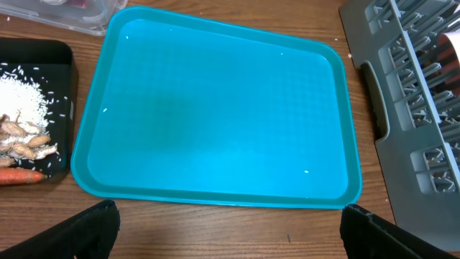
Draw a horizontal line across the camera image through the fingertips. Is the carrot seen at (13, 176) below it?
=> no
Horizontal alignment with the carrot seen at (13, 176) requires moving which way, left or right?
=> left
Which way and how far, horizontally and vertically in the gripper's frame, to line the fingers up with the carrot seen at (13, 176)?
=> 23.6 cm to the left, 8.4 cm down
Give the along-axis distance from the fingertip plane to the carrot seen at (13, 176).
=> 13.2 cm
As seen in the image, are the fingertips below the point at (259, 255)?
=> no
